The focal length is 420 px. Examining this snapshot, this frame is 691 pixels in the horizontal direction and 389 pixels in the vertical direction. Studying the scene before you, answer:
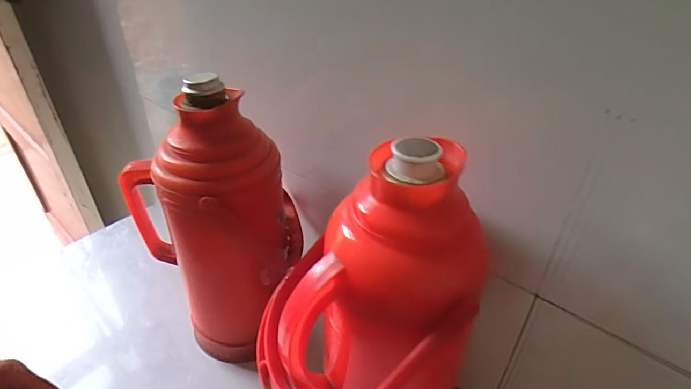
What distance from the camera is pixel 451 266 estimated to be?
33.5 cm

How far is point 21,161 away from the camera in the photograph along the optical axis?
1.501 metres

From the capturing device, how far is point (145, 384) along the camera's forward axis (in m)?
0.590

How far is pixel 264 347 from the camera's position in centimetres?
42.8

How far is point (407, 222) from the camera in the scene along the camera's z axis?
0.327 meters

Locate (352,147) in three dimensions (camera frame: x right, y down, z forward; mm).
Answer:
(8, -59, 533)

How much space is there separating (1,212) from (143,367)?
137.7 cm

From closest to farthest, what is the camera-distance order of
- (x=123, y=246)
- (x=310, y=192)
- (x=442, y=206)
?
(x=442, y=206)
(x=310, y=192)
(x=123, y=246)

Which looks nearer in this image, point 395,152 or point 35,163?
point 395,152

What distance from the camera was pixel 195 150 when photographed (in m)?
0.456

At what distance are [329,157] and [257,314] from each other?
0.228 metres

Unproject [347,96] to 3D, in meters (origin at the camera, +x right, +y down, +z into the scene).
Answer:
(0.002, -0.105, 0.455)

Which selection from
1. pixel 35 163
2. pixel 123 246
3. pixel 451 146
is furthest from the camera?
pixel 35 163

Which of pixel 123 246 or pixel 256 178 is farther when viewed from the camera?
pixel 123 246

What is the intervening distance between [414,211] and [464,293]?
8.2 centimetres

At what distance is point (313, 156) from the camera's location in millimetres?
575

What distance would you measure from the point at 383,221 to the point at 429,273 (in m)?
0.055

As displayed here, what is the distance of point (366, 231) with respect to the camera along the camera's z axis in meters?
0.351

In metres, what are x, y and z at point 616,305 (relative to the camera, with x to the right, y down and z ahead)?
(0.256, 0.105, 0.398)

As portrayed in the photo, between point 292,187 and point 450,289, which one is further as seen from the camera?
point 292,187

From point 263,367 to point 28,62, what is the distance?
0.874m

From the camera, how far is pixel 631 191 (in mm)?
345

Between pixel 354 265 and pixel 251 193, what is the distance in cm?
17.3
